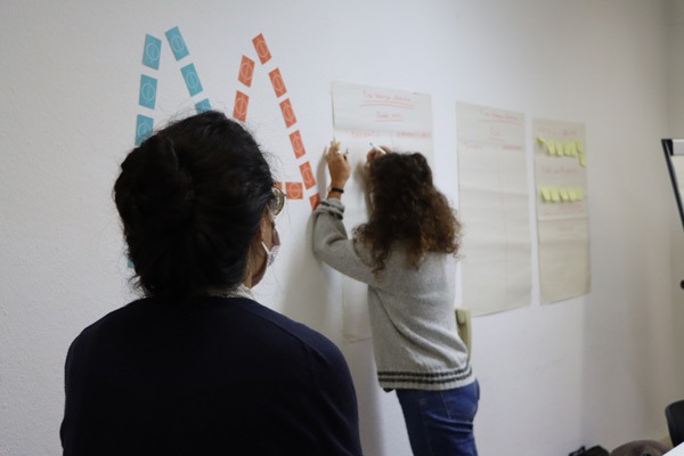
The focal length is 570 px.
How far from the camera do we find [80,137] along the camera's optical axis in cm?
136

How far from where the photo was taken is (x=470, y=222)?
2.40m

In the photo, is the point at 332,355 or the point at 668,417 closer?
the point at 332,355

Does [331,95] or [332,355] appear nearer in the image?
[332,355]

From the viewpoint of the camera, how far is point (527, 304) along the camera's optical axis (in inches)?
106

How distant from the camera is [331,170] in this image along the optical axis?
74.2 inches

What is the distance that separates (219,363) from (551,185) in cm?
245

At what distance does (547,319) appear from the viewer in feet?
9.30

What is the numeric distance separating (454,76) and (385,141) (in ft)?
1.71

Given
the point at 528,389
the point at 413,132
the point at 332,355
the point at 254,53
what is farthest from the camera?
the point at 528,389

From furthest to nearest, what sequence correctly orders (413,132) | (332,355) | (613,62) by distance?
(613,62)
(413,132)
(332,355)

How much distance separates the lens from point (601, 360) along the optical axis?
3.20 metres

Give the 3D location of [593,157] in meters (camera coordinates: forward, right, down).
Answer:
(3.15, 1.38, -0.38)

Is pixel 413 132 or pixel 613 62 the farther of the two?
pixel 613 62

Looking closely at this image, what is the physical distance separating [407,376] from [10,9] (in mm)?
1431

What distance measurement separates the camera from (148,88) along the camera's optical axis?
58.4 inches

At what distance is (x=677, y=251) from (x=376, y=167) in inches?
110

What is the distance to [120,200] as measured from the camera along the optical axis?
2.66 feet

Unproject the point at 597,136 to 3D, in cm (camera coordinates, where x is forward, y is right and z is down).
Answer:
(319, 142, -51)

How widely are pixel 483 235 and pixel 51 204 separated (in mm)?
1711

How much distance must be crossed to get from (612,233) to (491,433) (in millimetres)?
1496

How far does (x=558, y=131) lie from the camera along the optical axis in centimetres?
290

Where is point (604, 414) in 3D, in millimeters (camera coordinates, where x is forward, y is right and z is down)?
(3207, 1467, 1041)
